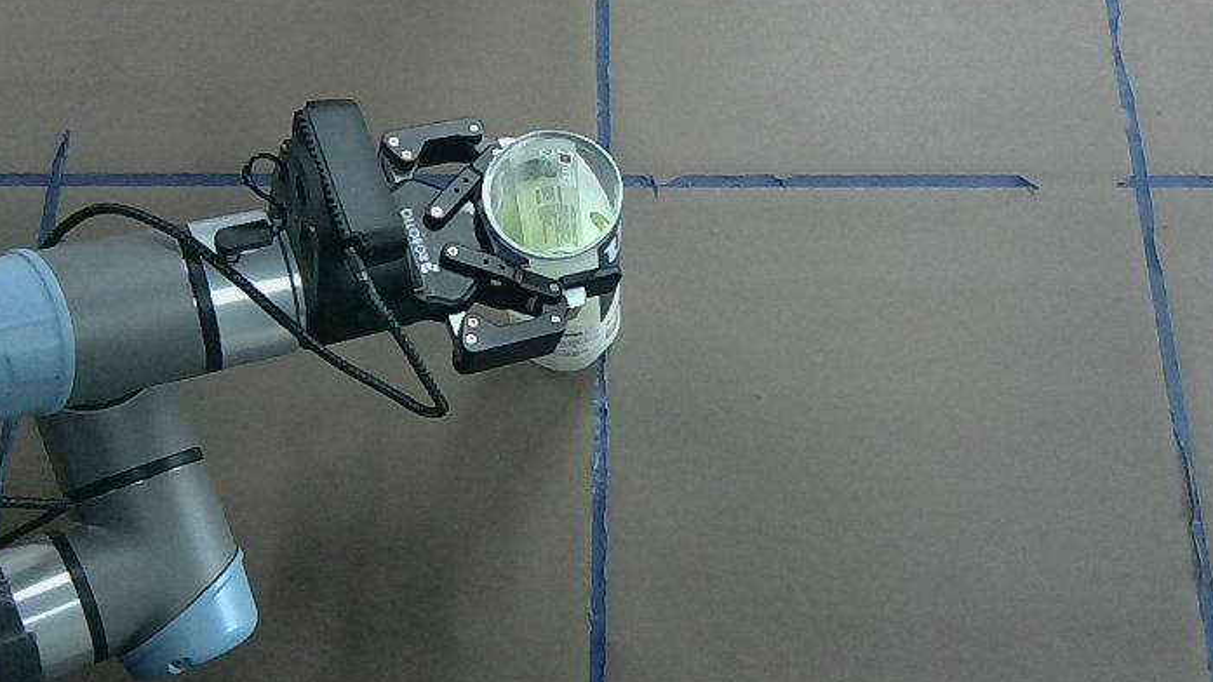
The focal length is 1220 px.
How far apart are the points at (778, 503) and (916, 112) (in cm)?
32.4
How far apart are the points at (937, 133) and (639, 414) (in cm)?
31.5
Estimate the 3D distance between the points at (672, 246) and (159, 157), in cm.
38.4
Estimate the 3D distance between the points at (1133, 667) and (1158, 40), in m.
0.476
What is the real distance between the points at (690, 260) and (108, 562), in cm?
43.4
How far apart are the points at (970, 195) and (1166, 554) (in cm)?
28.3
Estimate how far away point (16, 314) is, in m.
0.541
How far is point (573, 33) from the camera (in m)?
0.941
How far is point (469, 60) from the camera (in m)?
0.935
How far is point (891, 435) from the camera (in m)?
0.828
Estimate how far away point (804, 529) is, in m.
0.808
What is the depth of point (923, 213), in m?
0.892
